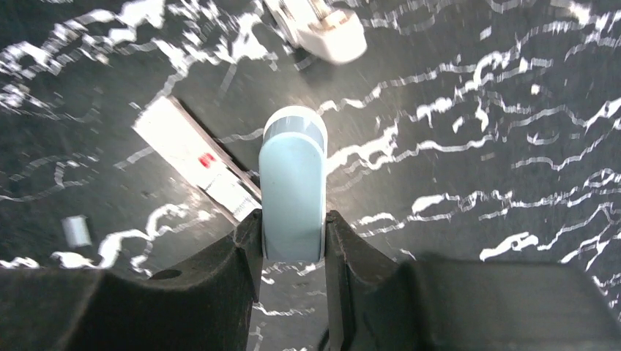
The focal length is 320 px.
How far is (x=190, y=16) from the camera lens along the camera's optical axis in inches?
8.25

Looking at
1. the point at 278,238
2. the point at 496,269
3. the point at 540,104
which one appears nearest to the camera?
the point at 496,269

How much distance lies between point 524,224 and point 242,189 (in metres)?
0.228

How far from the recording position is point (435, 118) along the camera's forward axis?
238mm

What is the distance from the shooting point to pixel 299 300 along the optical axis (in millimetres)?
245

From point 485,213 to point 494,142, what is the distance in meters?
0.057

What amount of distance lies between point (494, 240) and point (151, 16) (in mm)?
304

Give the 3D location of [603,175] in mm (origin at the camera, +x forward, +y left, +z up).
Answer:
(260, -242, 2)

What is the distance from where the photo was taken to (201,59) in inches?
8.43

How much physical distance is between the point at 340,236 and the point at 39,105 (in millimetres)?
224

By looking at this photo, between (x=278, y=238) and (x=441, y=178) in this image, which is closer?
(x=278, y=238)

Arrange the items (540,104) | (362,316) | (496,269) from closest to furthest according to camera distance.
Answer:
(496,269) → (362,316) → (540,104)

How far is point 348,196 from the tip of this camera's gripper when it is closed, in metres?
0.096

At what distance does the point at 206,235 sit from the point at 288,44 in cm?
14.8

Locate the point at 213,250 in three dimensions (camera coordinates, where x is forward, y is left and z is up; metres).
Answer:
(0.094, 0.029, -0.021)

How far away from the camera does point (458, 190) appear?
0.812ft

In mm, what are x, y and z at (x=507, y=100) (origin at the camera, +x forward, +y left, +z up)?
(242, -151, 60)

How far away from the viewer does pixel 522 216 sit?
25.7 centimetres

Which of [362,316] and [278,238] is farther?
[278,238]

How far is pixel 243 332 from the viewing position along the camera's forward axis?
0.104 metres

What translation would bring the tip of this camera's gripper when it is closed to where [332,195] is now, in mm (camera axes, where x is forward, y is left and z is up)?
(88, -24, 5)

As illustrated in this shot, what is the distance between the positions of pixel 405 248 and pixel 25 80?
0.289m

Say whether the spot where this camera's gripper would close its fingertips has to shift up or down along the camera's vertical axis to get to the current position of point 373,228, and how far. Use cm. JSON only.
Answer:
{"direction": "down", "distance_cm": 2.1}

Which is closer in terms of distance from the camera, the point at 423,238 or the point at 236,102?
the point at 236,102

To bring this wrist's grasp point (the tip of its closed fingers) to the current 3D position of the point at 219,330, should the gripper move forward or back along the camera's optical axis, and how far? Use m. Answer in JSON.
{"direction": "back", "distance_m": 0.073}

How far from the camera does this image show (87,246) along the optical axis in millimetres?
222

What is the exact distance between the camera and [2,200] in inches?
8.34
